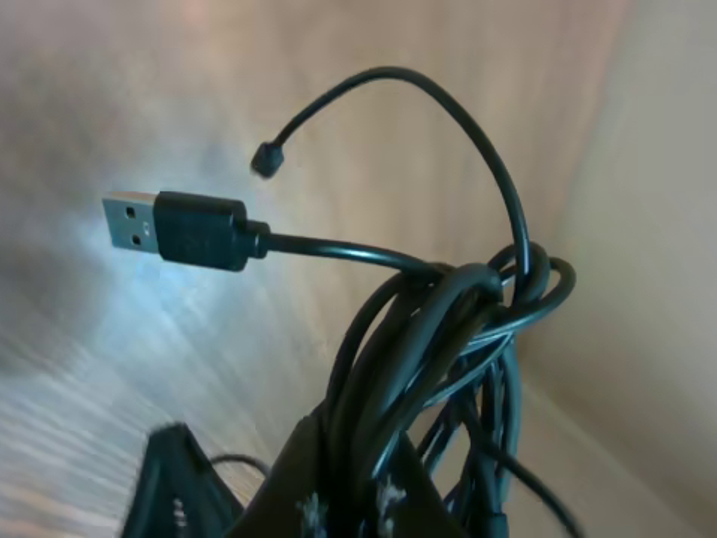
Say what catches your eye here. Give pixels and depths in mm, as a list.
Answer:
- USB plug (172, 226): 154 mm

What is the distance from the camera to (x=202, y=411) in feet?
1.28

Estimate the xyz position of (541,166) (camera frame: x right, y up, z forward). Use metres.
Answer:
(0.193, 0.108, 0.513)

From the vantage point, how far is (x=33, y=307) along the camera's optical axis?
242 millimetres

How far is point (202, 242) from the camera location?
156 mm

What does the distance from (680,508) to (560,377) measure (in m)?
0.29

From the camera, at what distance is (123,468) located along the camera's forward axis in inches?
14.59

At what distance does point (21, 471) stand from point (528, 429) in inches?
36.24

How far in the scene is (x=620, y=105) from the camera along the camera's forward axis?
50.4 centimetres

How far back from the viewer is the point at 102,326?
276mm

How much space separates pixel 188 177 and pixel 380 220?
17.2cm

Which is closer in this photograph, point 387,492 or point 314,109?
point 387,492

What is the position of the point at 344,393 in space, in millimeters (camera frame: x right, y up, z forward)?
(-3, -23, 88)

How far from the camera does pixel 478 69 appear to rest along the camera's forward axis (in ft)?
1.16

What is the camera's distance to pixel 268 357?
0.41 meters

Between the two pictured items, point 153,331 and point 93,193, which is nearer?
point 93,193

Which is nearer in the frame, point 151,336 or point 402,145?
point 151,336

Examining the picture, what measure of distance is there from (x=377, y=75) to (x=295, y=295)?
173 mm
